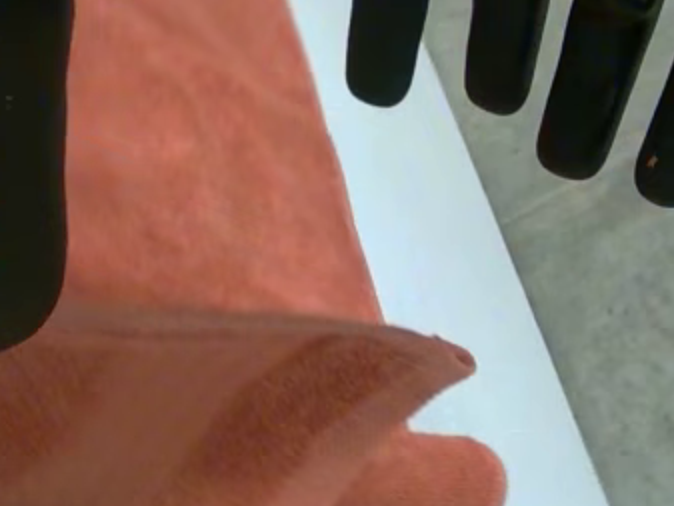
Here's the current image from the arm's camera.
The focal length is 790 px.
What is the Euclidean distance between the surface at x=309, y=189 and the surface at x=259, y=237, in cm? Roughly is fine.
7 cm
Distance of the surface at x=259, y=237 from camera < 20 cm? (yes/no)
no
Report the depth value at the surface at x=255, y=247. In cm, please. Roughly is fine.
37 cm
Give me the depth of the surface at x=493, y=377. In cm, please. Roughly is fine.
50 cm
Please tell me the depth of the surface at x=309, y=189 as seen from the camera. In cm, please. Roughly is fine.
43 cm
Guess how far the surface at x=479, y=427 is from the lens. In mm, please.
450 mm
